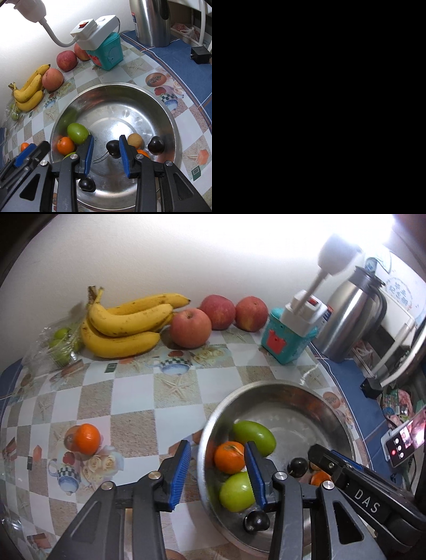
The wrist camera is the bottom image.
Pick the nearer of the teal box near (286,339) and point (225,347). teal box near (286,339)
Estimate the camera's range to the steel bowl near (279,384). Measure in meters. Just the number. 0.222
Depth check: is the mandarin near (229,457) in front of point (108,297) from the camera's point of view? Yes
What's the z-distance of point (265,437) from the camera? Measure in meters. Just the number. 0.176
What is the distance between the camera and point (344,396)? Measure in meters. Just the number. 0.282
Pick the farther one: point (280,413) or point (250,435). point (280,413)
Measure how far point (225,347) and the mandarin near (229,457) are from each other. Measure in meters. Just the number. 0.207
